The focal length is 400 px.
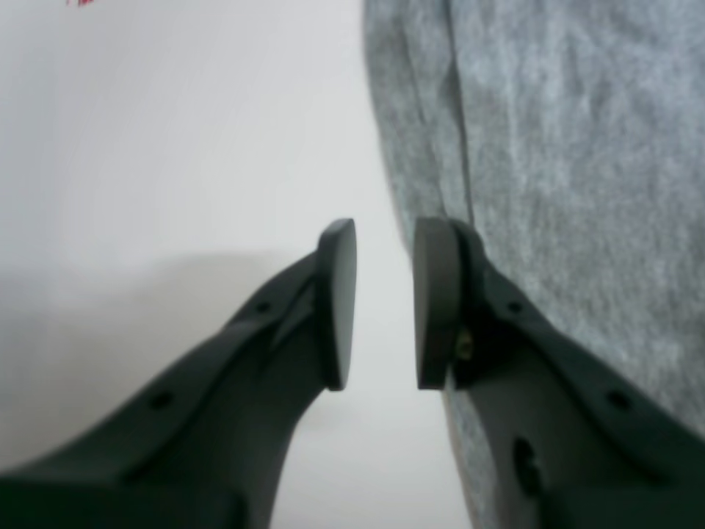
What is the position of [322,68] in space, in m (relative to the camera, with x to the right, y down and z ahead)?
(-0.014, -0.092, 0.192)

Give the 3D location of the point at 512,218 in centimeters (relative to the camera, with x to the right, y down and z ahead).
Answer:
(6.8, -1.9, 16.3)

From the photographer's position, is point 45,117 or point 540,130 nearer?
point 540,130

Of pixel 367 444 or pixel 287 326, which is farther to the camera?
pixel 367 444

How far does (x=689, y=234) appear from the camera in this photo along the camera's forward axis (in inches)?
5.48

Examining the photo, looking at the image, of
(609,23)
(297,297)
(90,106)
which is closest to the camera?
(297,297)

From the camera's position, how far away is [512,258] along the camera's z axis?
163 mm

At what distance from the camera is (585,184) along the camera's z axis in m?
0.15

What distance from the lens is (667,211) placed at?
14.2 cm

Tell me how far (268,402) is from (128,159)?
207mm

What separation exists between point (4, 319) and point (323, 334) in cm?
28.5

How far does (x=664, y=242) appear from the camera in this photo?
0.14 metres

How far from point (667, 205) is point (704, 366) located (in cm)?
6.4

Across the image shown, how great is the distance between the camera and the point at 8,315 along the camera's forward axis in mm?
277

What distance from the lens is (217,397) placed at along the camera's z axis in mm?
65

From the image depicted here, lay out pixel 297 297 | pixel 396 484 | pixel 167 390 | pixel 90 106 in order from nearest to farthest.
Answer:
pixel 167 390 → pixel 297 297 → pixel 396 484 → pixel 90 106

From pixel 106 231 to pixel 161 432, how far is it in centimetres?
22.3

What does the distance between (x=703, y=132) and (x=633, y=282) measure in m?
0.06

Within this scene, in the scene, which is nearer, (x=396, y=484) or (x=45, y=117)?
(x=396, y=484)

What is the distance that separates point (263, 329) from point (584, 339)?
136 millimetres

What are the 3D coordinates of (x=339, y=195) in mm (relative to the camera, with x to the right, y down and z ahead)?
(-5, -32, 191)

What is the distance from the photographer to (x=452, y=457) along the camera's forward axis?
0.18 m

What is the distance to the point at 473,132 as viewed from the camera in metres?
0.17
